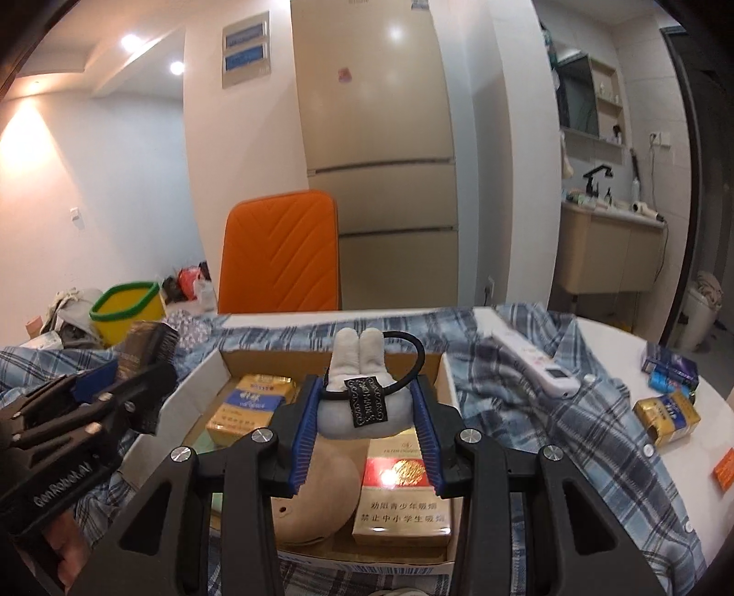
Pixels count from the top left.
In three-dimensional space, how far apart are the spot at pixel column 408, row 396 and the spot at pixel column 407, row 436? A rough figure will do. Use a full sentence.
From the spot at pixel column 408, row 396 to the spot at pixel column 407, row 436 it is 4 inches.
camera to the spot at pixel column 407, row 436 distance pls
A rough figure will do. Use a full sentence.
The camera depth at the spot at pixel column 407, row 436 is 7 inches.
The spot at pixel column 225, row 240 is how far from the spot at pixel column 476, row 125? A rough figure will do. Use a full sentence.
The real-world distance between the spot at pixel column 476, row 125 and the spot at pixel column 225, row 240 is approximately 52 inches.
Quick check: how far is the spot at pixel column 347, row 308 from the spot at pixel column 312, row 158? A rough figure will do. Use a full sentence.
Measured point to point, the spot at pixel column 347, row 308 and the spot at pixel column 312, row 158 are 23 inches apart.
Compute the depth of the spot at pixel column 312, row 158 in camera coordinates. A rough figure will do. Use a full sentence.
The image puts the spot at pixel column 312, row 158 at a depth of 34 inches.
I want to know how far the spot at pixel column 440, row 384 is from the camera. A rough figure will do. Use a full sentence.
Measured from the camera, the spot at pixel column 440, row 384 is 9 inches away.
